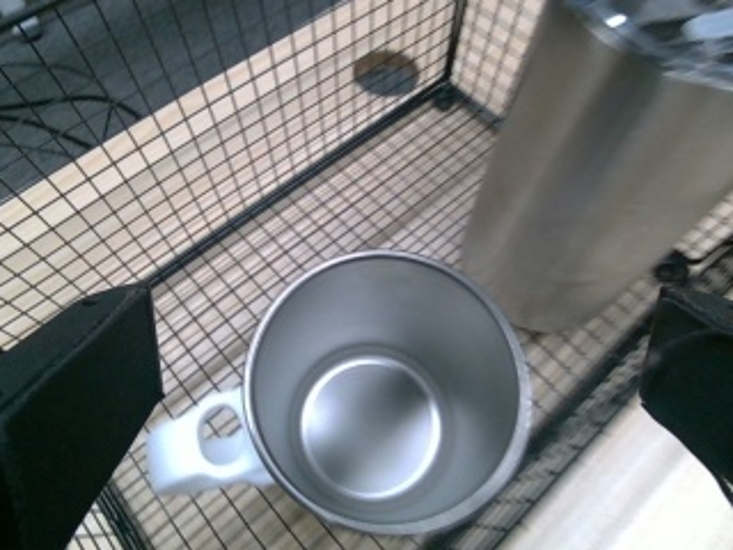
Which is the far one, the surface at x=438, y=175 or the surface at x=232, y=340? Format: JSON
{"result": "surface at x=438, y=175"}
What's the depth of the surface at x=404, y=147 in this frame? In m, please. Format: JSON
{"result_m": 0.336}
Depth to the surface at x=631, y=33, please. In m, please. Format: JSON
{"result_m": 0.130}
